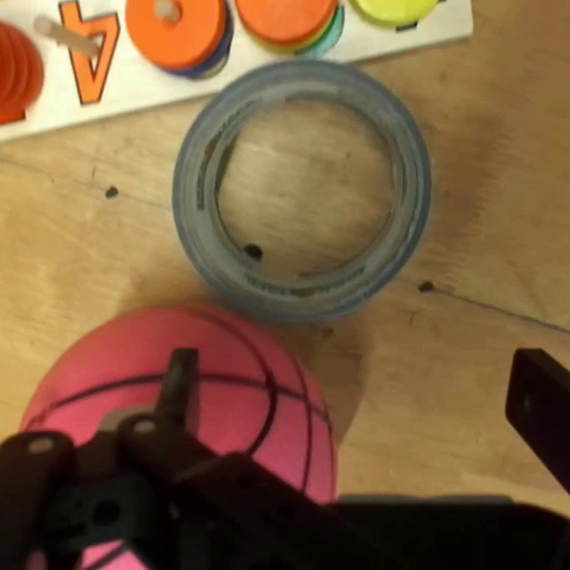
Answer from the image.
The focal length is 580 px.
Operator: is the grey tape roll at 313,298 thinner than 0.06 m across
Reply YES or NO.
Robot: NO
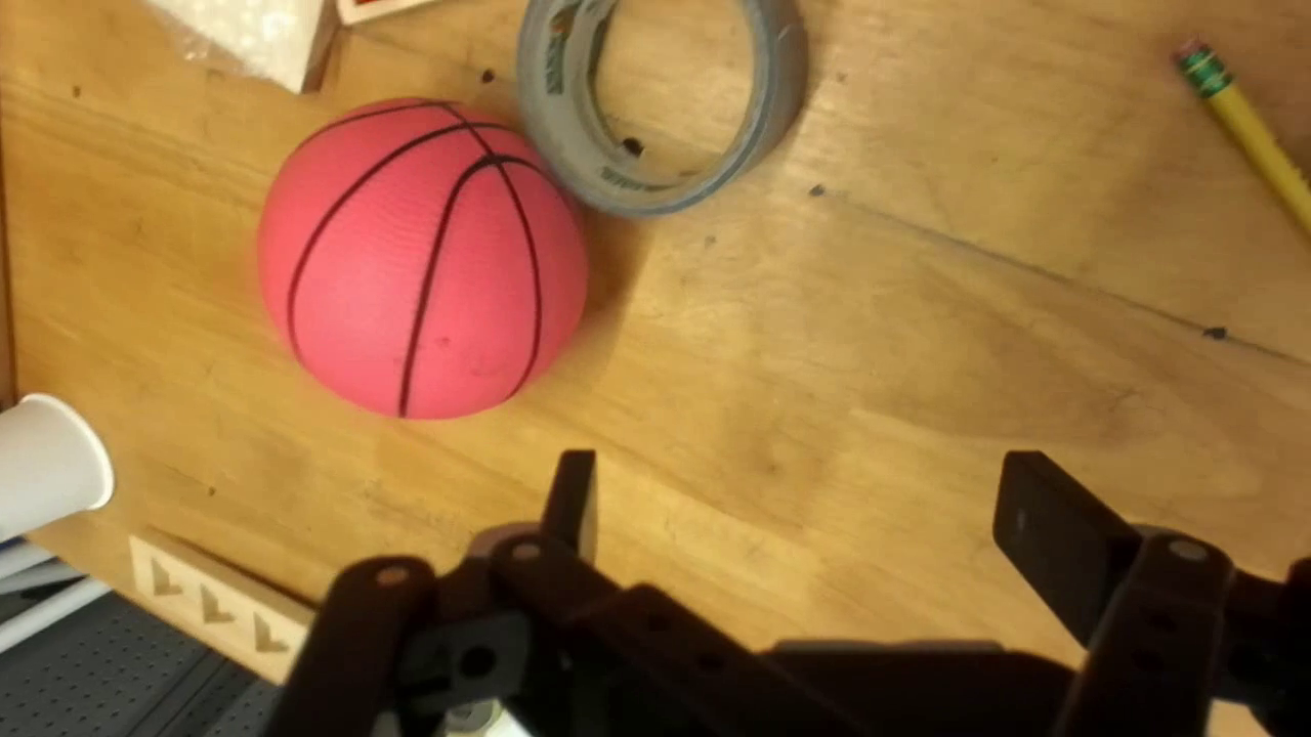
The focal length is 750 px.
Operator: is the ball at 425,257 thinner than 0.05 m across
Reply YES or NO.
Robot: NO
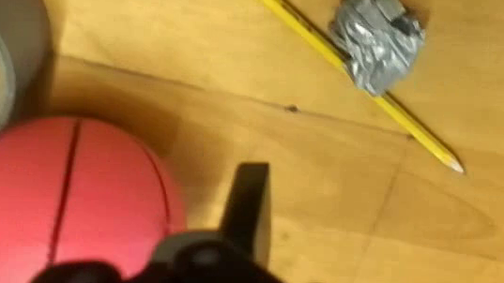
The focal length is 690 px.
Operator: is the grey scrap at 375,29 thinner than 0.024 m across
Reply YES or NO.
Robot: NO
